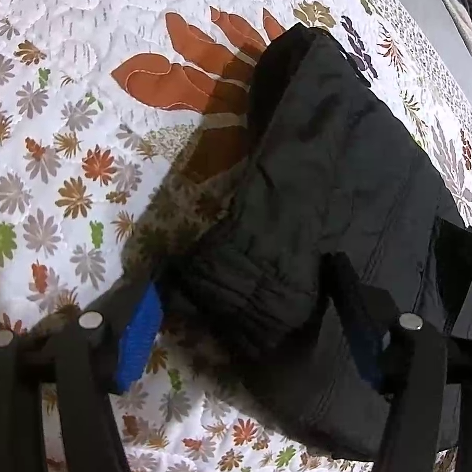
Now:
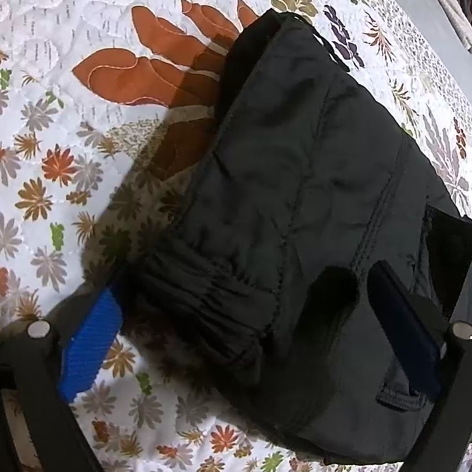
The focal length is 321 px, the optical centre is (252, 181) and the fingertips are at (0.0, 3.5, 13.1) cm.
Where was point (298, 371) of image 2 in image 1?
[323, 366]
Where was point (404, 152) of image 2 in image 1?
[416, 165]
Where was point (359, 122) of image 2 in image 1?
[377, 135]
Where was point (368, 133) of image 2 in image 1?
[385, 146]
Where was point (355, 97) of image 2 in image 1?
[375, 112]
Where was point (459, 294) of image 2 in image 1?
[463, 303]
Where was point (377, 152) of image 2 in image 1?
[392, 164]
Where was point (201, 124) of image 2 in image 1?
[232, 131]
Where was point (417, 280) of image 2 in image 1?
[424, 287]
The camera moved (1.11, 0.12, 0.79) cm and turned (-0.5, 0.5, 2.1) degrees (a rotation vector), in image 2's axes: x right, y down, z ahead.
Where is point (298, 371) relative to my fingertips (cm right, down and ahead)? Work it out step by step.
Match in image 1: (323, 366)
Lens distortion: too large to triangulate
Depth by eye ≈ 9.1 cm
Right of the camera ≈ 1.5 cm
Down from the camera ≈ 6.3 cm
Offset = (right, down, depth) − fingertips = (1.5, 6.3, 9.1) − (0.0, 3.5, 13.1) = (1.5, 2.8, -4.0) cm
Between the fingers? maybe
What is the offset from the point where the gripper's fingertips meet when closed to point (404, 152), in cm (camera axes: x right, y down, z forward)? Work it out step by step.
Match in image 1: (416, 165)
Lens distortion: too large to triangulate
Depth by eye ≈ 16.6 cm
Right of the camera ≈ 8.6 cm
Down from the camera ≈ -1.6 cm
Offset = (right, down, depth) − fingertips = (8.6, -1.6, 16.6) − (0.0, 3.5, 13.1) = (8.6, -5.1, 3.5) cm
Between the fingers? no
